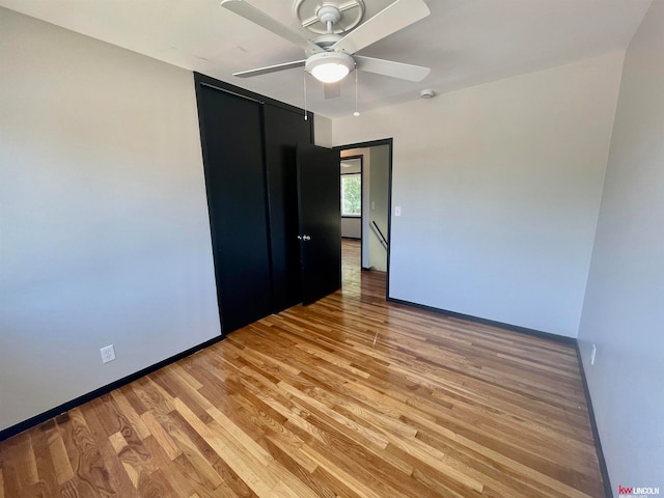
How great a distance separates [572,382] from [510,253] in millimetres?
1134

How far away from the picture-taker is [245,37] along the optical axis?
173cm

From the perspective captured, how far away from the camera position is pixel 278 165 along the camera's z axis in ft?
10.00

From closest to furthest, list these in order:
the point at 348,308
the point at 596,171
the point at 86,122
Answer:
the point at 86,122
the point at 596,171
the point at 348,308

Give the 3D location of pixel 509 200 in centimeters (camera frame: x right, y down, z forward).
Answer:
(170, -46, 253)

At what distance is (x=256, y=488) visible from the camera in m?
1.27

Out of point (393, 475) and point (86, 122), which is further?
point (86, 122)

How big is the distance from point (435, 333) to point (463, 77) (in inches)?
94.1

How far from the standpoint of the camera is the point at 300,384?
6.46 ft

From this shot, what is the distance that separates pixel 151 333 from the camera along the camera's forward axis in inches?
84.0

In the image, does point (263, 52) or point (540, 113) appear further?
point (540, 113)

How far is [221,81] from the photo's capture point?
2.40 meters

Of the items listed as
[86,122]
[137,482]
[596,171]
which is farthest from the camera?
[596,171]

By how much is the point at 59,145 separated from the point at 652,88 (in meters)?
3.34

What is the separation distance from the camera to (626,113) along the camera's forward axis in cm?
176

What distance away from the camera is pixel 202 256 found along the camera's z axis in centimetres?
243

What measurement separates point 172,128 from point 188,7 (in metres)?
0.90

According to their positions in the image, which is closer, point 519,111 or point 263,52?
point 263,52

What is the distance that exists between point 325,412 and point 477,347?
5.05ft

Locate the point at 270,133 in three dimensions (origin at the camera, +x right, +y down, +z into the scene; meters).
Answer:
(-0.68, -1.27, 2.91)

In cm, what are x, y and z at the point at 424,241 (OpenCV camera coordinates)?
(108, -9, 310)

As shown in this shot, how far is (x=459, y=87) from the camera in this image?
259cm

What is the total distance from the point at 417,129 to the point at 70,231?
10.4 feet
